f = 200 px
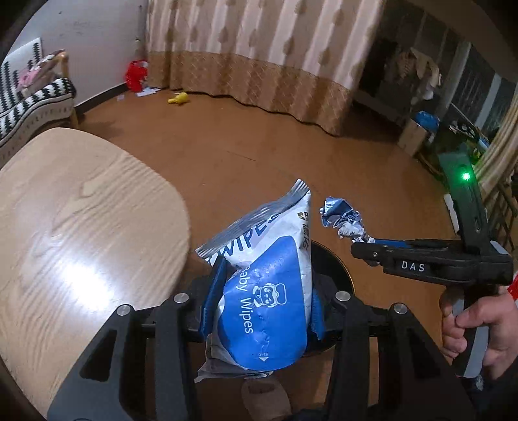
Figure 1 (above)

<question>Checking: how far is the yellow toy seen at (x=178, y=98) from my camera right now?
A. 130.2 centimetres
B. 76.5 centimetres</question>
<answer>A. 130.2 centimetres</answer>
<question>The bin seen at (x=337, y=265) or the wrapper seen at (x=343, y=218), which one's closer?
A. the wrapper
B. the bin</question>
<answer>A. the wrapper</answer>
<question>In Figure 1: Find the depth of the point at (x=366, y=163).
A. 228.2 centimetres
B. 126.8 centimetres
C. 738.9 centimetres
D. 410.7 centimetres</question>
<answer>B. 126.8 centimetres</answer>
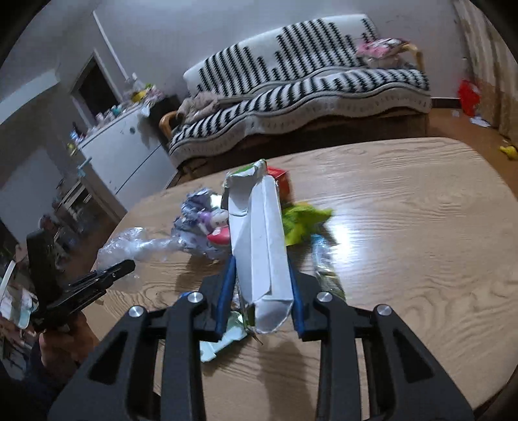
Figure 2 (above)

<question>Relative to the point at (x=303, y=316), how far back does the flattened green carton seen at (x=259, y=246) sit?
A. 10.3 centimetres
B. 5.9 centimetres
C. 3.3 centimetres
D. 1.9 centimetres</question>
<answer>C. 3.3 centimetres</answer>
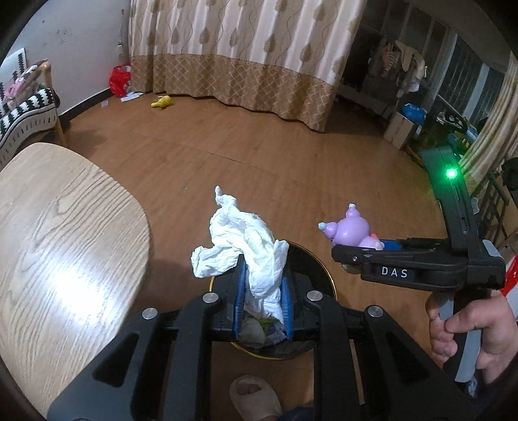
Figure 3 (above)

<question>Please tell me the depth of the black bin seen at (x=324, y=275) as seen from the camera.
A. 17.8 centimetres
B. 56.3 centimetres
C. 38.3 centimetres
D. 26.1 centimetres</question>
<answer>C. 38.3 centimetres</answer>
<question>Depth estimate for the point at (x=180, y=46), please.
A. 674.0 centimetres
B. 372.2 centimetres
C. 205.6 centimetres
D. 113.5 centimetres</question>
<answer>D. 113.5 centimetres</answer>
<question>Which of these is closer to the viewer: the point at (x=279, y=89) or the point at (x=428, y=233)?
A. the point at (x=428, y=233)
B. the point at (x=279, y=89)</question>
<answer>A. the point at (x=428, y=233)</answer>
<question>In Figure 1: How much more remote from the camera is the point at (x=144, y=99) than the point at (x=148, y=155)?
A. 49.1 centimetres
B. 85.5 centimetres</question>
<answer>A. 49.1 centimetres</answer>
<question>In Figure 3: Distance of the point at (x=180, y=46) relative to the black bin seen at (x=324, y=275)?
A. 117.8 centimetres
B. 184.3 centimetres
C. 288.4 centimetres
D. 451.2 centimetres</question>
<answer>B. 184.3 centimetres</answer>
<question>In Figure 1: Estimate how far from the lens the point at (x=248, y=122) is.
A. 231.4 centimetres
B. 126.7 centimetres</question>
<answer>B. 126.7 centimetres</answer>
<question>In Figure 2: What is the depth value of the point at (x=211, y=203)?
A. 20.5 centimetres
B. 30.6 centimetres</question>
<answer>B. 30.6 centimetres</answer>
